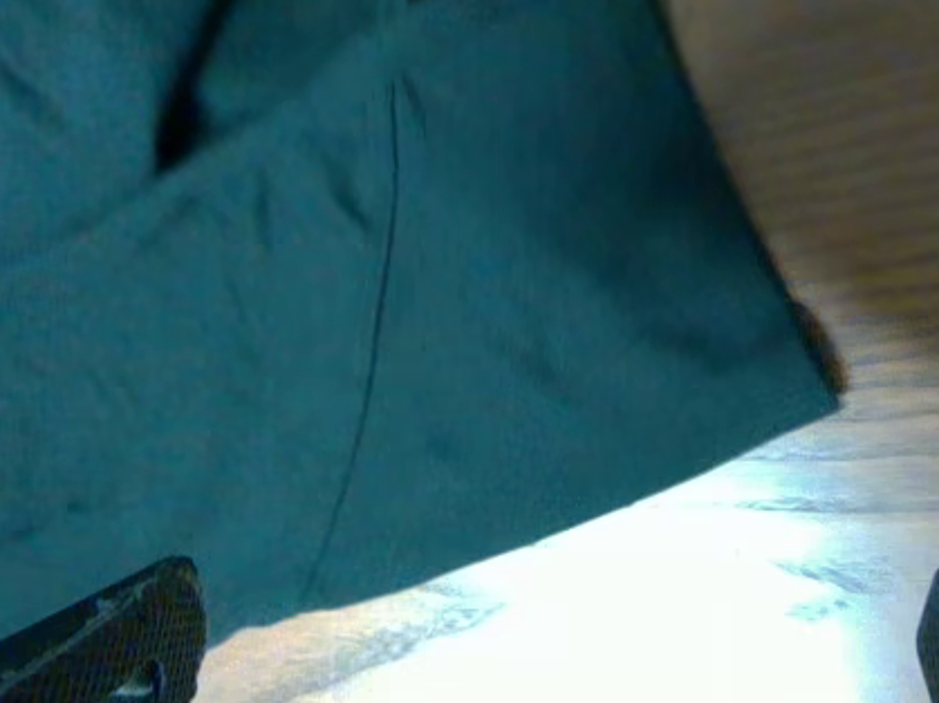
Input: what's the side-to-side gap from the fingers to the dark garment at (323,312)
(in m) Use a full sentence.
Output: Measured sideways from the fingers, the position of the dark garment is 0.067m to the left.
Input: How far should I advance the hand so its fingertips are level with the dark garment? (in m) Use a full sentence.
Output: Ignoring sideways offset, the dark garment is ahead of the fingertips along the tool axis by 0.116m.
